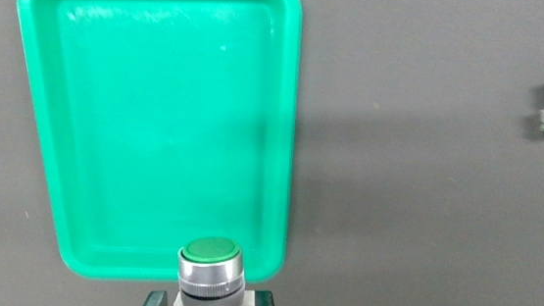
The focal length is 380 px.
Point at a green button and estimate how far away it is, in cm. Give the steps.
Position in the image: (216, 249)
Opposite edges: (181, 253), (239, 247)
Apparent span = √((239 − 181)² + (253 − 247)²) = 58 px
Real span ≈ 2.5 cm
Distance = focal length × real span / apparent span = 380 × 2.5 / 58 = 16.4 cm
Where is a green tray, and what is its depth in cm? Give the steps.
Position in the image: (164, 71)
Opposite edges: (36, 122), (293, 127)
Apparent span = √((293 − 36)² + (127 − 122)²) = 257 px
Real span ≈ 26.2 cm
Distance = focal length × real span / apparent span = 380 × 26.2 / 257 = 38.7 cm
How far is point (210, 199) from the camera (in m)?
0.447
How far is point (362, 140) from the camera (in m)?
0.423
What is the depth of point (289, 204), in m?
0.452
